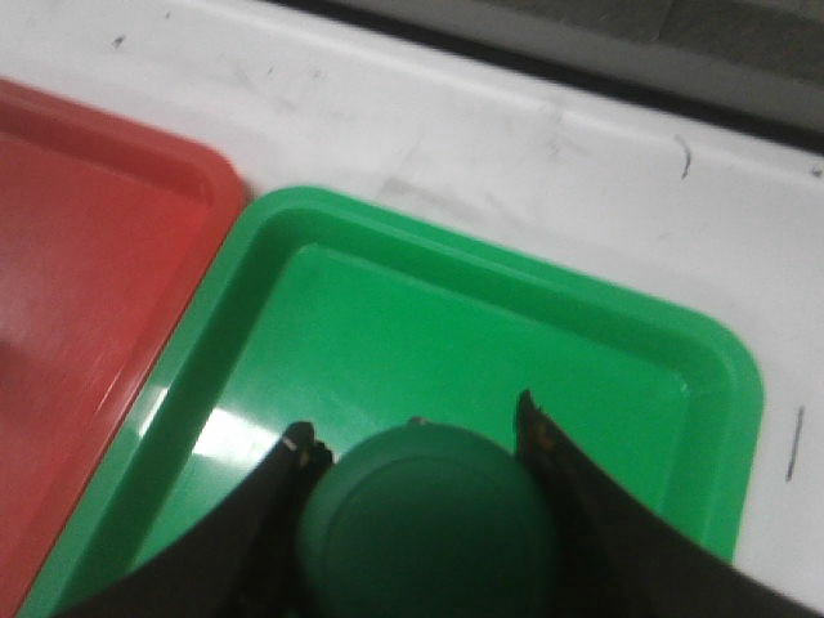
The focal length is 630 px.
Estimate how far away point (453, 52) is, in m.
0.390
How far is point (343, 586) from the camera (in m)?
0.085
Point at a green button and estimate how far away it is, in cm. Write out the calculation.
Position in the image: (431, 528)
Edges: (300, 518), (550, 518)
Size in the image = 550 − 300 = 250 px
Physical size ≈ 3.5 cm
Distance from the camera = focal length × physical size ÷ size in the image = 630 × 3.5 ÷ 250 = 8.8 cm
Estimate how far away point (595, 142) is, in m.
0.364
